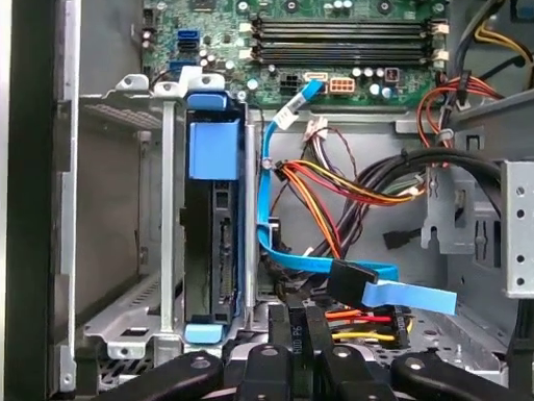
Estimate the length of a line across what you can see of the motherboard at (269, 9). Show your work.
Actual size ≈ 24.2 cm
Opposite edges: (144, 9), (445, 9)
Apparent size = 445 − 144 = 301 px
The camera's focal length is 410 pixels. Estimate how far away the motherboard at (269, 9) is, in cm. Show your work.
Depth = focal length × actual size / apparent size = 410 × 24.2 / 301 = 33.0 cm
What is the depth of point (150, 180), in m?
0.346
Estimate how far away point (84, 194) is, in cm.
24.1
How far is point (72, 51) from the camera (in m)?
0.182
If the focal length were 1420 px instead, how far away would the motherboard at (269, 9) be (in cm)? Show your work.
Depth = focal length × actual size / apparent size = 1420 × 24.2 / 301 = 114.2 cm
